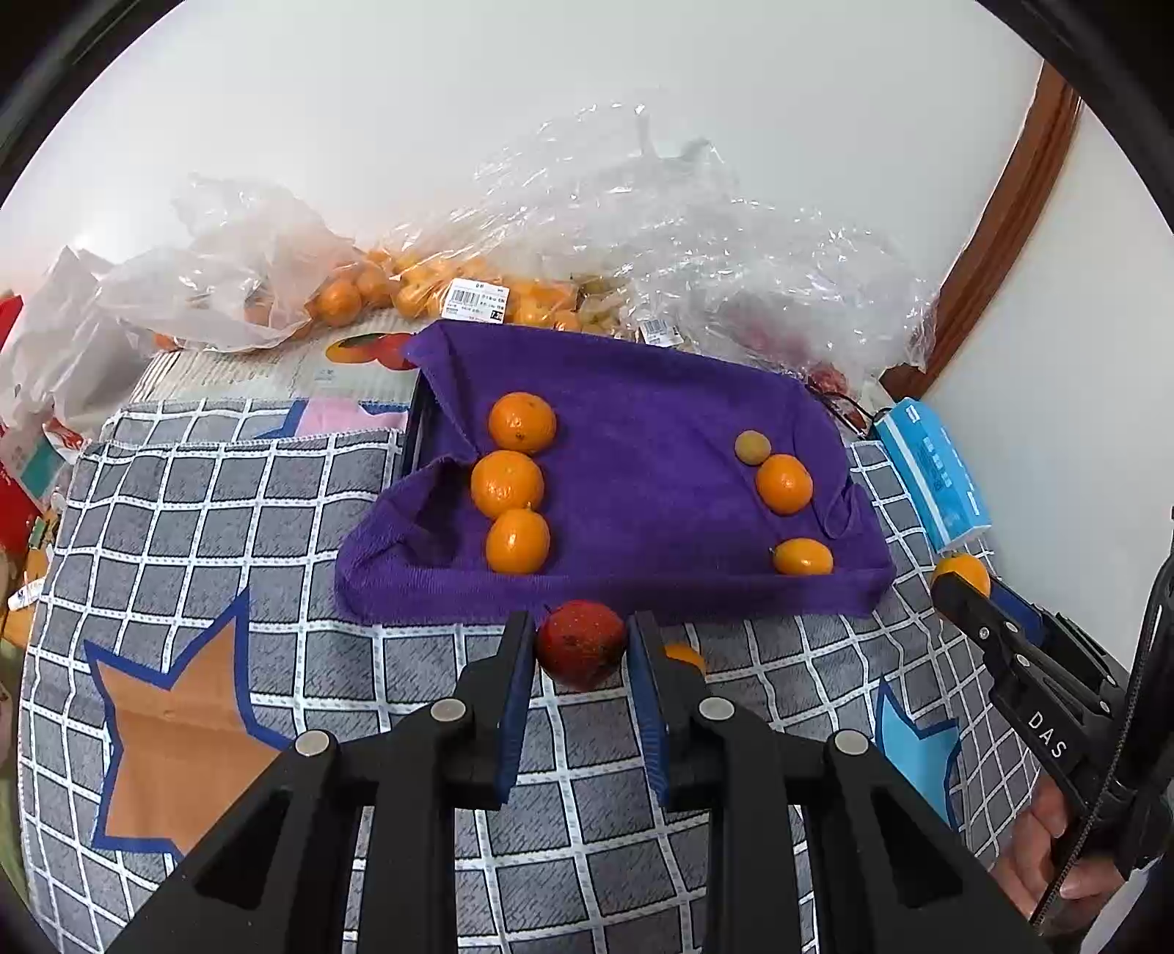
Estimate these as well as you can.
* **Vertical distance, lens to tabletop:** 8.5 inches
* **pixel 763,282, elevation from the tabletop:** 4.3 inches
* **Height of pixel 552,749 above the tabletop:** 0.0 inches
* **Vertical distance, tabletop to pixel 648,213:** 4.7 inches
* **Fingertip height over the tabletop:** 3.7 inches
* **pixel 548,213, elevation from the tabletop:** 4.0 inches
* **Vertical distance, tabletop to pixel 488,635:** 0.0 inches
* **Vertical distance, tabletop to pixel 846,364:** 1.5 inches
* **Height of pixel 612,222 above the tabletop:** 4.0 inches
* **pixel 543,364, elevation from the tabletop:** 0.6 inches
